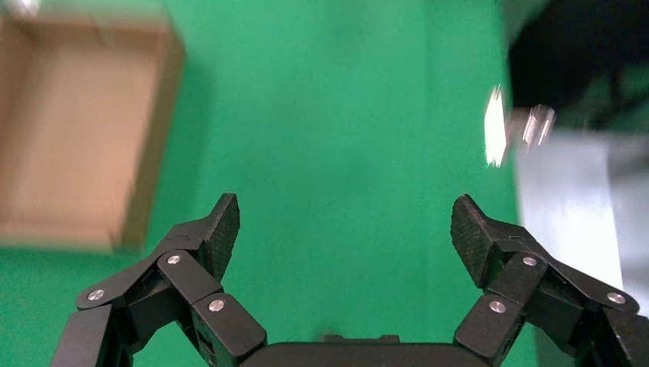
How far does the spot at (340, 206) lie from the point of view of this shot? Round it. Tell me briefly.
The spot at (340, 206) is at a depth of 35 cm.

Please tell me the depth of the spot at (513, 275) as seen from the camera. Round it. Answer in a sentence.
Looking through the camera, the spot at (513, 275) is about 10 cm away.

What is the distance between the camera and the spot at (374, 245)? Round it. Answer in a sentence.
Looking through the camera, the spot at (374, 245) is about 34 cm away.

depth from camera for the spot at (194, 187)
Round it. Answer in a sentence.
By my estimate, the spot at (194, 187) is 34 cm from the camera.

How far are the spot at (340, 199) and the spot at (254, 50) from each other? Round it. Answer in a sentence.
Between the spot at (340, 199) and the spot at (254, 50), the distance is 20 cm.

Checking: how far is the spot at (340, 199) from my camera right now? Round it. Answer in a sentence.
In camera coordinates, the spot at (340, 199) has a depth of 35 cm.

